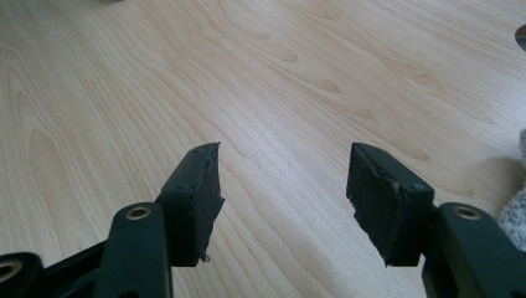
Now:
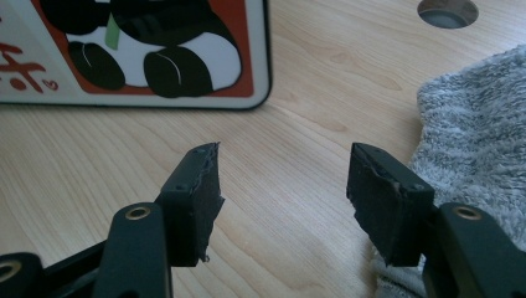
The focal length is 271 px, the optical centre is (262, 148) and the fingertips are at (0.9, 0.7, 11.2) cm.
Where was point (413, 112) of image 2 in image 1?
[508, 150]
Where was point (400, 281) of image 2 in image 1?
out of view
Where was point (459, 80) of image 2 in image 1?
out of view
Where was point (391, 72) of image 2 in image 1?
[482, 102]
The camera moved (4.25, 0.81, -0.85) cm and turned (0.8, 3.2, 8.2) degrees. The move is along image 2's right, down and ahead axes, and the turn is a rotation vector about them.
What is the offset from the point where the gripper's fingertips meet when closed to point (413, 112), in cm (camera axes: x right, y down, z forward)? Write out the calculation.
In image 1: (508, 150)
Lens distortion: small
Without the rotation = (508, 150) rotated by (-0.8, -3.2, -8.2) degrees = (480, 121)
Shift in x = 480 - 413 = 67 px
Pixels from centre = 480 - 262 = 218 px
Depth = (focal length · move right - pixels from centre · move ahead) / shift = (271 · 4.25 - 218 · (-0.85)) / 67 = (1151.75 - (-185.3)) / 67 = 1337.05 / 67 = 20.0 cm
Right of the camera ≈ 11.3 cm
Down from the camera ≈ -2.7 cm
Offset = (right, down, depth) - fingertips = (11.3, -2.7, 20.0) - (0.9, 0.7, 11.2) = (10.4, -3.4, 8.8) cm
Is that point where the fingertips would close? no
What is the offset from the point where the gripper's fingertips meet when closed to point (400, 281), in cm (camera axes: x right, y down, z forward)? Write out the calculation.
In image 1: out of view, so can't triangulate
Depth ≈ 12.5 cm
Right of the camera = (x - centre x) · depth / focal length = (400 - 262) · 12.5 / 271 = 6.4 cm
Down from the camera = (y - centre y) · depth / focal length = (281 - 148) · 12.5 / 271 = 6.1 cm
Offset = (right, down, depth) - fingertips = (6.4, 6.1, 12.5) - (0.9, 0.7, 11.2) = (5.5, 5.4, 1.3) cm
Is that point where the fingertips would close? no
